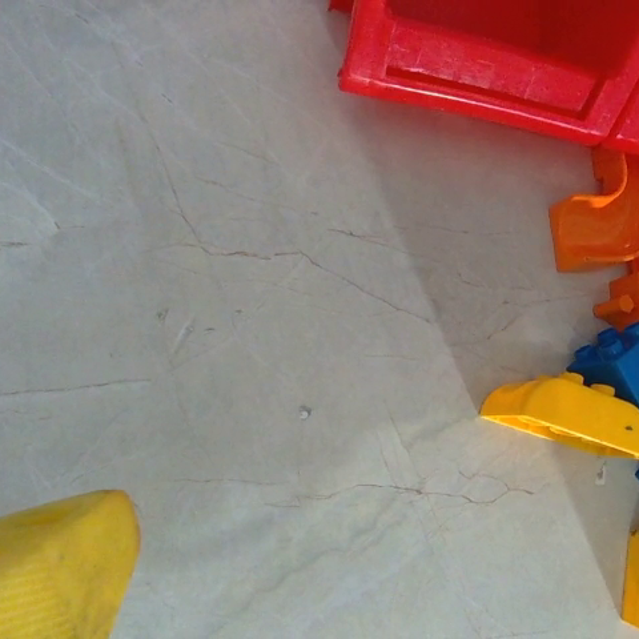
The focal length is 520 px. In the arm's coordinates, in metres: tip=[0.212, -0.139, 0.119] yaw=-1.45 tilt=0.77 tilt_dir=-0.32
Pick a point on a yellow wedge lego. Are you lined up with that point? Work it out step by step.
Yellow wedge lego: pixel (567, 416)
Where the gripper would land if lowered vertically: (284, 481)
Error right in the image ≈ 0.097 m
Error up in the image ≈ 0.022 m
Image right, in the arm's axes = (cos(yaw), sin(yaw)) = (cos(-1.45), sin(-1.45)) = (0.121, -0.993)
Image up, in the arm's axes = (-sin(yaw), cos(yaw)) = (0.993, 0.121)
Move = error right * image right + error up * image up = 0.097 * (0.121, -0.993) + 0.022 * (0.993, 0.121) = (0.034, -0.094) m
Target = tip + move = (0.212, -0.139) + (0.034, -0.094) = (0.246, -0.233) m
Distance to move = sqrt(0.034^2 + (-0.094)^2) = 0.100 m
Lined up (within 0.02 m)? 0.100 >= 0.02, so no
